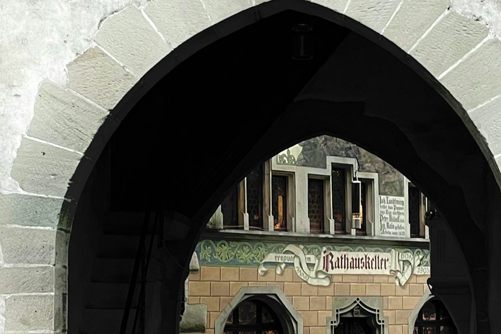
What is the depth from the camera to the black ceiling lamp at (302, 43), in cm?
905.5
